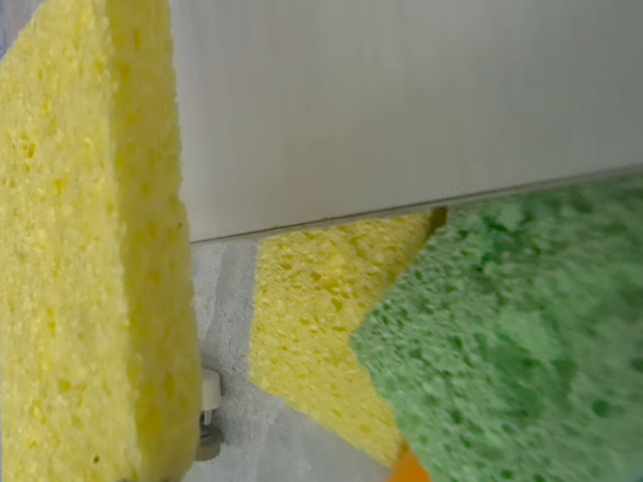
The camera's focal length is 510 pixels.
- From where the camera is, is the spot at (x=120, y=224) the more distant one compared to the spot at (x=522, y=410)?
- no
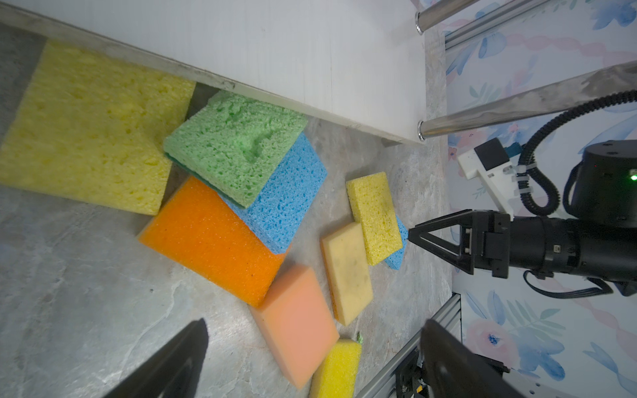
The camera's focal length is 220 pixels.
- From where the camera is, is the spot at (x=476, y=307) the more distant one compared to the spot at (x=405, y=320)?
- yes
